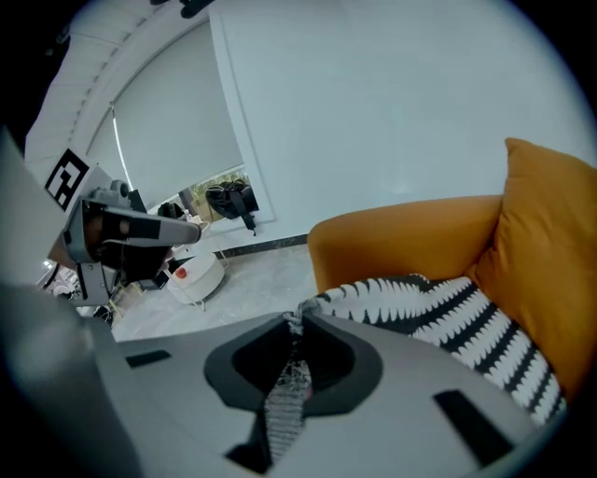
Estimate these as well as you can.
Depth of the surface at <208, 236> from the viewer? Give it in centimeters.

I'd estimate 124.9cm.

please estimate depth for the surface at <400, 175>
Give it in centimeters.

Roughly 76.8cm from the viewpoint.

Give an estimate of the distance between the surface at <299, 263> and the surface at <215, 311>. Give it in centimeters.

~66.5cm

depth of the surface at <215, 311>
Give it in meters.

Looks like 0.778m.

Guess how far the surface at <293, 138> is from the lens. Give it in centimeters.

It's about 83.5cm away.

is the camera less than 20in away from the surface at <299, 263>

nope

